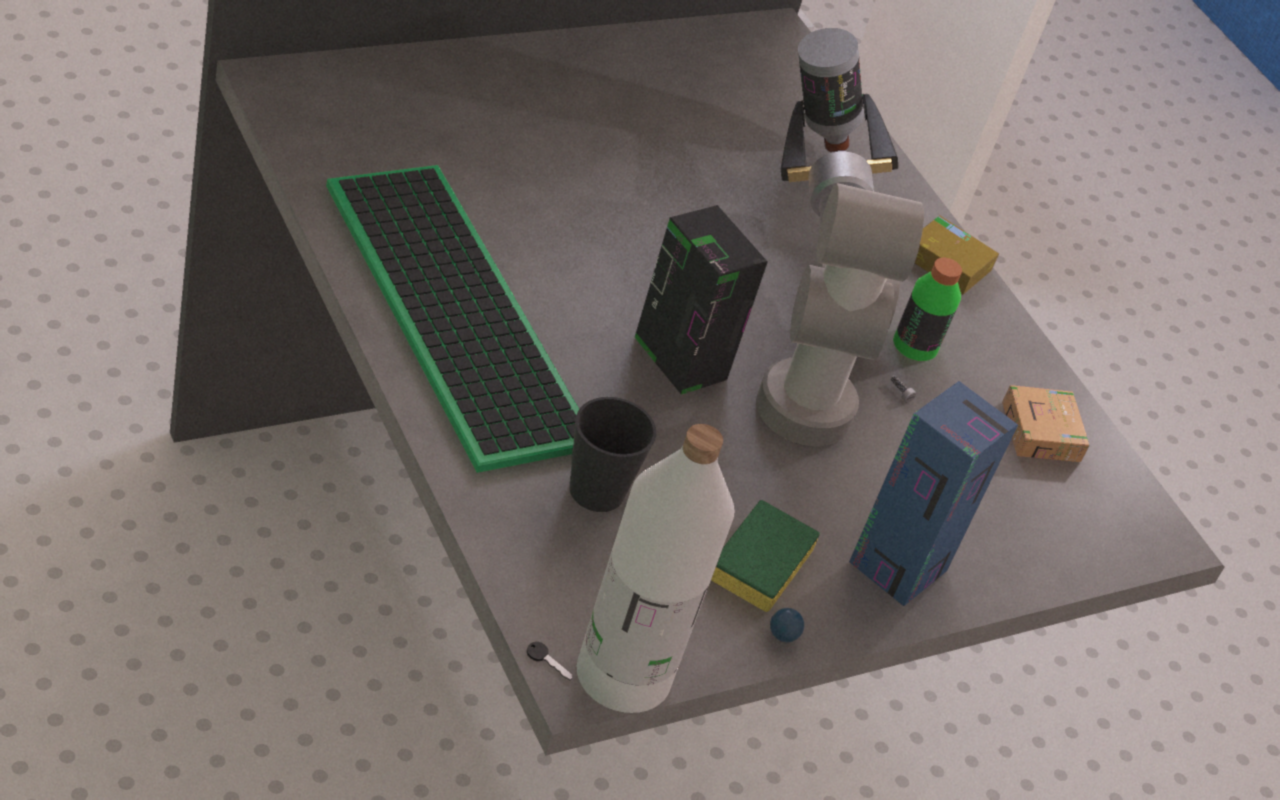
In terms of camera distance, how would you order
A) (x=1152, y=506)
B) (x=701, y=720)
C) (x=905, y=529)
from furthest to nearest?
1. (x=701, y=720)
2. (x=1152, y=506)
3. (x=905, y=529)

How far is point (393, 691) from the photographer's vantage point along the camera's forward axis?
2.634m

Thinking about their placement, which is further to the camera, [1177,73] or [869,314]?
[1177,73]

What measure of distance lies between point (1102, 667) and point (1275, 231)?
1175 mm

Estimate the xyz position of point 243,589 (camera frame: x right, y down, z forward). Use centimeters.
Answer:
(-50.5, 24.1, 269.6)

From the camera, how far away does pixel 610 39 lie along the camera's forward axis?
261.2cm

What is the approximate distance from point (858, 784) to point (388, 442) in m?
0.796

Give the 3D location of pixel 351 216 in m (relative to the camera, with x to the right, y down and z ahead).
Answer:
(-0.307, -0.195, 2.253)

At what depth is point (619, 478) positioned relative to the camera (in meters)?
2.006

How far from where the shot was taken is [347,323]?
7.081 ft

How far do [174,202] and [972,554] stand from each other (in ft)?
5.090

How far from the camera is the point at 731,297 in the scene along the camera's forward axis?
6.931 feet

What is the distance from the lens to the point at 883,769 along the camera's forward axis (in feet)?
8.904

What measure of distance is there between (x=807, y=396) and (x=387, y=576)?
0.821 meters

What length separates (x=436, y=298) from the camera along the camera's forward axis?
2.191 meters

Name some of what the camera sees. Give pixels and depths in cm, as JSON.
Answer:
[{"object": "keyboard", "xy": [458, 317], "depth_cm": 217.4}, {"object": "ball", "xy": [787, 625], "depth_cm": 195.9}]

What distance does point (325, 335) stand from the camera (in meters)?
2.820

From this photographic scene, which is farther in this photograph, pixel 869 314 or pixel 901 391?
pixel 901 391
